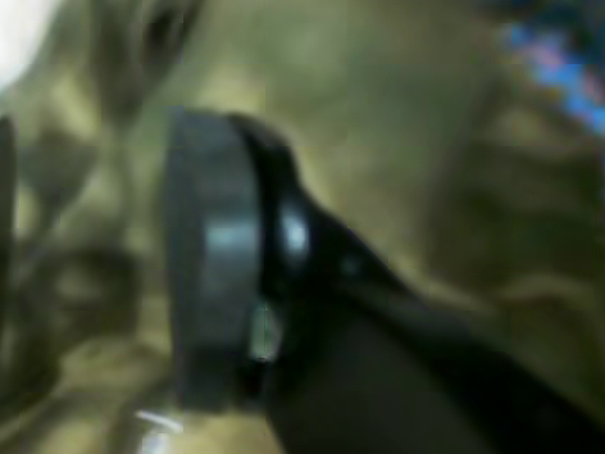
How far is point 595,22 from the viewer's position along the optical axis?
0.27m

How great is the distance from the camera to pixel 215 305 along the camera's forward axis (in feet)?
0.29

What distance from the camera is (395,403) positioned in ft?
0.24

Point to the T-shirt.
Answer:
(346, 71)

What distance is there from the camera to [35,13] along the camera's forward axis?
0.21 metres

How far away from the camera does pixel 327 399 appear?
3.30 inches
